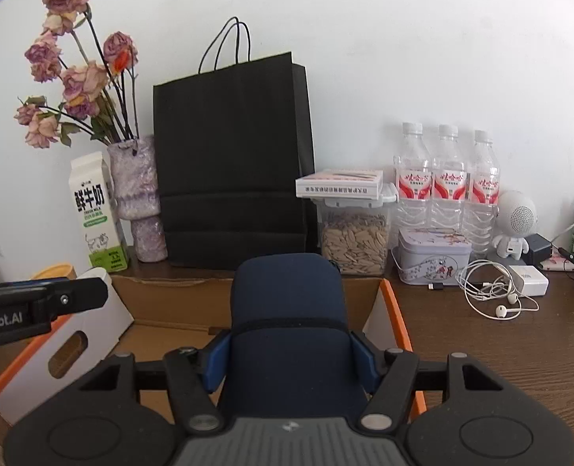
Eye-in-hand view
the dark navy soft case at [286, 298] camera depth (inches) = 5.6
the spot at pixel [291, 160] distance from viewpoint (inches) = 15.6
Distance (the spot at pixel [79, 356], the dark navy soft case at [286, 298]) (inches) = 10.4
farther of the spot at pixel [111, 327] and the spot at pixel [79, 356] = spot at pixel [111, 327]
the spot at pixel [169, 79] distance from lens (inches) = 20.0
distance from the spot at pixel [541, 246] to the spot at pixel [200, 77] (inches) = 25.7
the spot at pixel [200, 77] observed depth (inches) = 16.0
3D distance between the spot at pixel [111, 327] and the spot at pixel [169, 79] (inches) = 18.8
